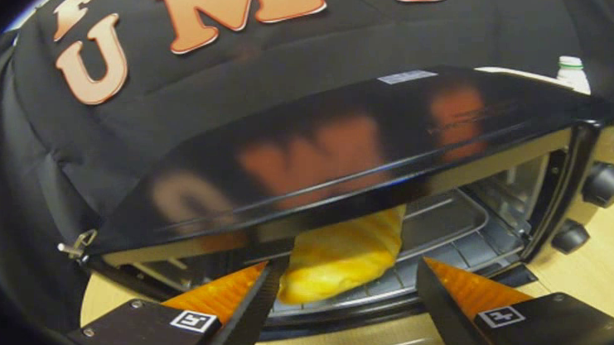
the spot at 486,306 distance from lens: 7.7 centimetres
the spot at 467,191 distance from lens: 22.6 centimetres
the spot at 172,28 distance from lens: 52.0 centimetres
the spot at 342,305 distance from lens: 20.6 centimetres
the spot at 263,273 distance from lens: 14.3 centimetres
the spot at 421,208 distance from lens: 23.9 centimetres
